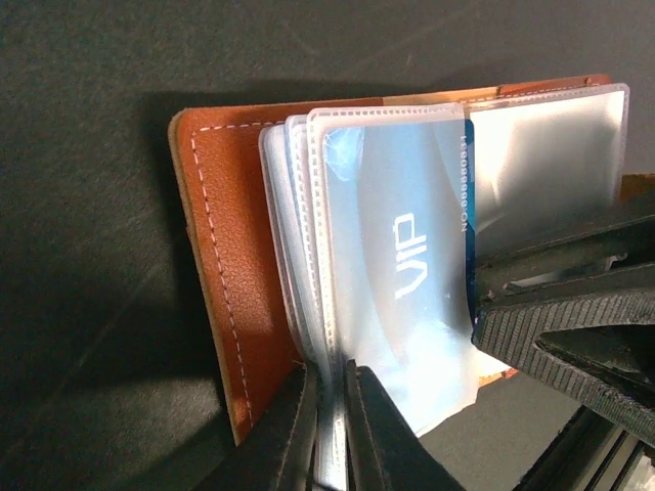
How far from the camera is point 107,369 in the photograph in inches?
2.87

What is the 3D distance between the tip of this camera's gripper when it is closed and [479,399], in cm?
8.6

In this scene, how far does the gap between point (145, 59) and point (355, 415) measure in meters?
0.07

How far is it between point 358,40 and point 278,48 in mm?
25

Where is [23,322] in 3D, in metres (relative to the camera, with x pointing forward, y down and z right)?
(0.065, 0.012, -0.050)

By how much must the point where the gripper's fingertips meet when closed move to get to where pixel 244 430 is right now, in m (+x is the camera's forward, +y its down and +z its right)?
(-0.010, 0.006, -0.019)

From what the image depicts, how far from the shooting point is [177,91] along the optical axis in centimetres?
7.7

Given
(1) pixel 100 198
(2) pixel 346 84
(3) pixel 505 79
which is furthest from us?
(3) pixel 505 79

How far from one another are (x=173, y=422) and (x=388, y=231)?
61mm

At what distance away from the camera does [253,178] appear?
7.8 centimetres

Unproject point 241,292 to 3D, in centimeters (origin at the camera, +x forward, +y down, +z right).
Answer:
(7.9, 0.9, -1.7)

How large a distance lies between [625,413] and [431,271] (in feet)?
0.21

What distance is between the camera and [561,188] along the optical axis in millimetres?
136

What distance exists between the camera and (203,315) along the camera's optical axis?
0.273 feet

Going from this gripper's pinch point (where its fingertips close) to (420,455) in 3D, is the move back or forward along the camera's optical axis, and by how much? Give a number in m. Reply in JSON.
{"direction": "back", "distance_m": 0.040}

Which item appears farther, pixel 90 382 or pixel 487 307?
pixel 487 307

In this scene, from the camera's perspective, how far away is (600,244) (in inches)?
4.63

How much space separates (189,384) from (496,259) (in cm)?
9.4

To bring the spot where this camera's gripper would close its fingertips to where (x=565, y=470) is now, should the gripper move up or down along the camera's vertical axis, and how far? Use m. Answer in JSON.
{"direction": "down", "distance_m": 0.091}

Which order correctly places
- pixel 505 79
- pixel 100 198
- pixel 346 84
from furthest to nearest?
1. pixel 505 79
2. pixel 346 84
3. pixel 100 198

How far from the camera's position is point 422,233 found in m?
0.10

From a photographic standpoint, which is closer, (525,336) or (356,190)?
(356,190)

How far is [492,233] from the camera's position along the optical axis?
126 mm

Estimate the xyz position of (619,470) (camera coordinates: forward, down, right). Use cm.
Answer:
(26.7, 14.9, 19.6)

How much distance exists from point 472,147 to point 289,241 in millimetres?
61

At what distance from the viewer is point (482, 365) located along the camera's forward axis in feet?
0.42

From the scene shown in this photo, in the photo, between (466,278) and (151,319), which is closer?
(151,319)
